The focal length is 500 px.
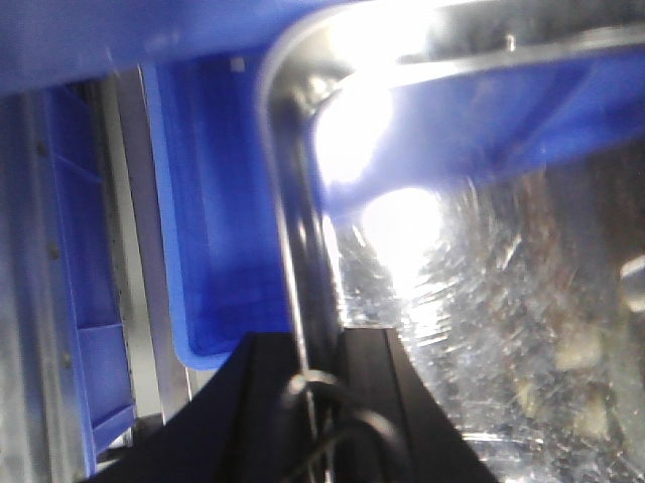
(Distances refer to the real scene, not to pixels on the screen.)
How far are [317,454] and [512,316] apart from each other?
11.5cm

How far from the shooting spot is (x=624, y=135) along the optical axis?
7.63 inches

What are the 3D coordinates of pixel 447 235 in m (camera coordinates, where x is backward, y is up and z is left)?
(-0.180, -0.006, -0.050)

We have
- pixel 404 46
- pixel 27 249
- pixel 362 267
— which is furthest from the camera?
pixel 27 249

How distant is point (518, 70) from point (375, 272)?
7.8 centimetres

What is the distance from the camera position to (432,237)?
18.0 centimetres

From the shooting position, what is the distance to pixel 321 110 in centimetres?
13.4

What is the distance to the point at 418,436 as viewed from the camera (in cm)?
7.5

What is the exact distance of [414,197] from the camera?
0.182 metres

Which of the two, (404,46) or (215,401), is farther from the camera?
(404,46)

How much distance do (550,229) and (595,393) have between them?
61 millimetres

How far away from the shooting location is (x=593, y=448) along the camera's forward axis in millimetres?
181

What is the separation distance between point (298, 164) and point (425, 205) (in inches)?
2.57

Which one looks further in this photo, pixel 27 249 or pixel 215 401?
pixel 27 249

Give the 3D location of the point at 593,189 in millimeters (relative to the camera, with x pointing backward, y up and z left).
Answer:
(-190, 11, -107)

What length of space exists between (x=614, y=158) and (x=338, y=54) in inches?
5.25

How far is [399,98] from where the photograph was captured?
0.140 metres

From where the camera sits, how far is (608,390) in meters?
0.181

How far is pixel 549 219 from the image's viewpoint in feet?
0.600

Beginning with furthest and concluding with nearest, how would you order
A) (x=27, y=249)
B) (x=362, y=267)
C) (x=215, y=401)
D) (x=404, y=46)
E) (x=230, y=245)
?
(x=230, y=245), (x=27, y=249), (x=362, y=267), (x=404, y=46), (x=215, y=401)

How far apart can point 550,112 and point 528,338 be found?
0.078 meters

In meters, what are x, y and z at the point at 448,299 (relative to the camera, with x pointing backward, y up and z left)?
(-0.174, -0.028, -0.049)
